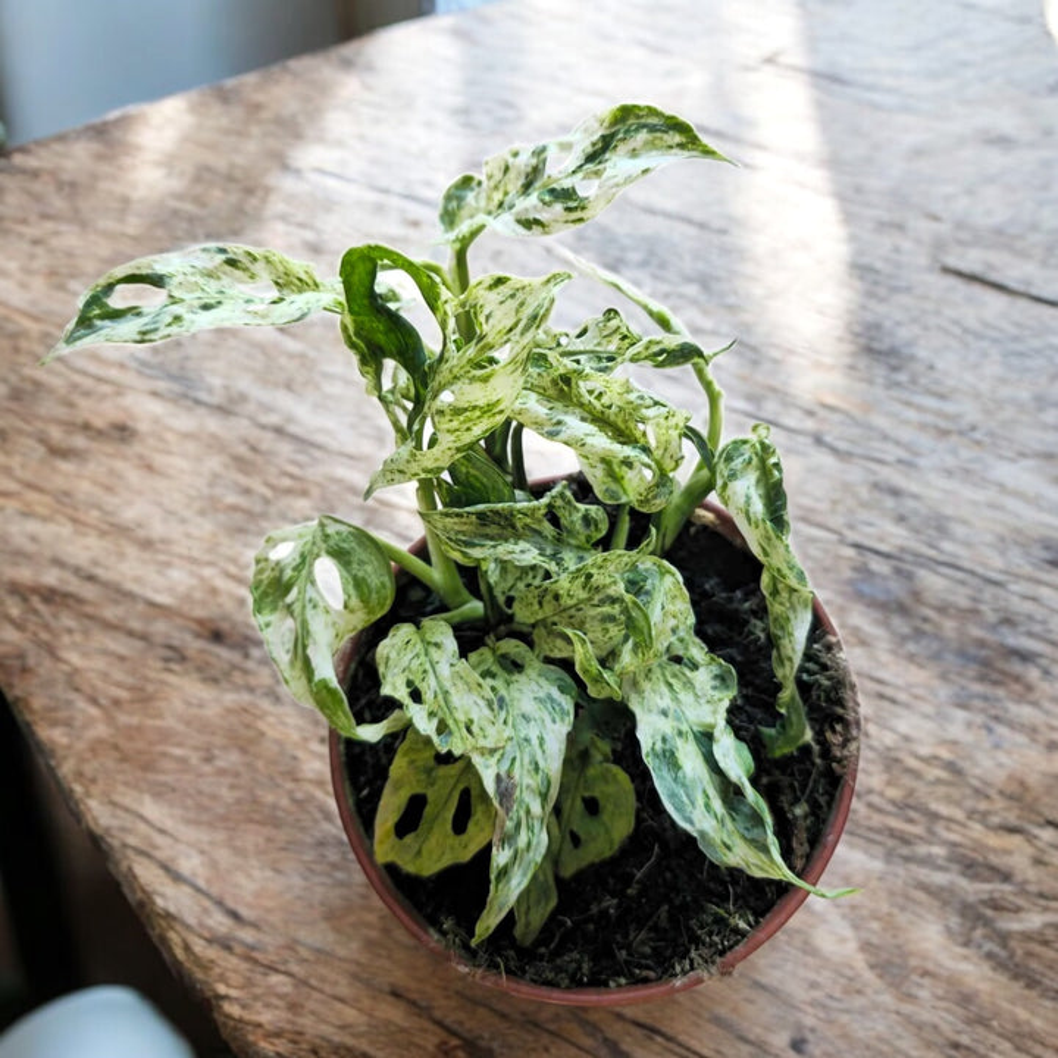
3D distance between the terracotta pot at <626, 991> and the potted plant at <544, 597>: 9.2 cm
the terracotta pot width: 11.2 cm
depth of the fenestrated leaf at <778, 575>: 40.3 cm
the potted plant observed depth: 41.1 cm
